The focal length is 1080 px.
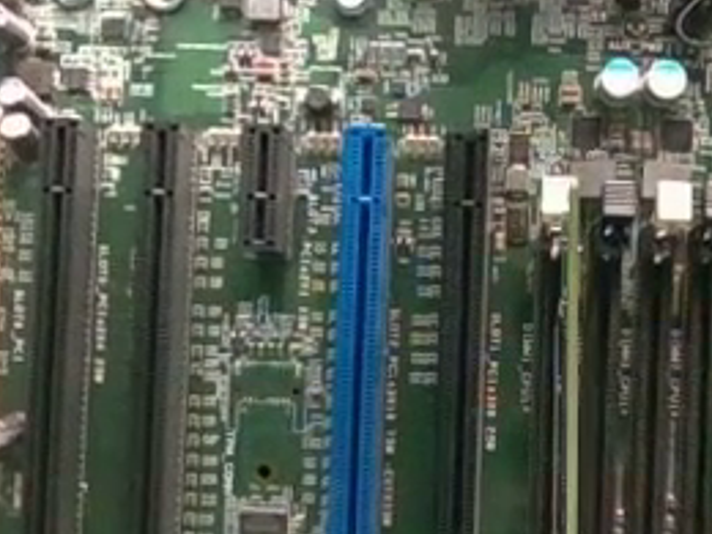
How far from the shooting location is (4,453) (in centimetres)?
23.4

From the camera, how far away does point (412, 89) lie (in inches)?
8.99

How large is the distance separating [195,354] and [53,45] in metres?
0.072

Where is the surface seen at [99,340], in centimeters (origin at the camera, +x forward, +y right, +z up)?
(23.3, -5.2, -1.6)

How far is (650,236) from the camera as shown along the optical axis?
212mm

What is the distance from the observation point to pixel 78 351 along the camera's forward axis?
0.228m

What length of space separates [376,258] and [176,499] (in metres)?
0.064

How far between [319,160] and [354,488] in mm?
68

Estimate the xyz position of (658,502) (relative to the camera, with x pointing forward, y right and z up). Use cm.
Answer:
(21.2, 6.1, -4.8)

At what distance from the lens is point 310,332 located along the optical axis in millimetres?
227

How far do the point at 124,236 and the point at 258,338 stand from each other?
3.5 cm

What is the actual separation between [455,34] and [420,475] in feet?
0.303

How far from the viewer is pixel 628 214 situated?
200 mm

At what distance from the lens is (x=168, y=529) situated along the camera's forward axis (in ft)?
0.731

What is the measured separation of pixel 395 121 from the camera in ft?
0.749

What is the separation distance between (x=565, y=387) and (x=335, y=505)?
0.051 m

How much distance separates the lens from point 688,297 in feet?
0.702

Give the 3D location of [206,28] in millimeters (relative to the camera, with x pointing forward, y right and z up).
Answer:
(236, -31, 50)
